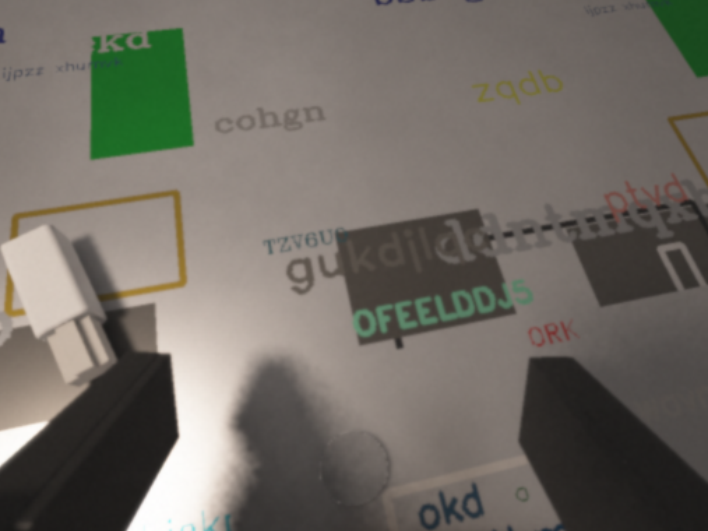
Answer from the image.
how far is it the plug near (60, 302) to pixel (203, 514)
Just about 6.9 cm.
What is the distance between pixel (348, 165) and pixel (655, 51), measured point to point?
Around 14.8 cm, point to point.
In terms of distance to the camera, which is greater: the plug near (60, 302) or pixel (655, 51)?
Pixel (655, 51) is the more distant one.
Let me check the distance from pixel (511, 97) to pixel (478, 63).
That's roughly 2.1 cm.
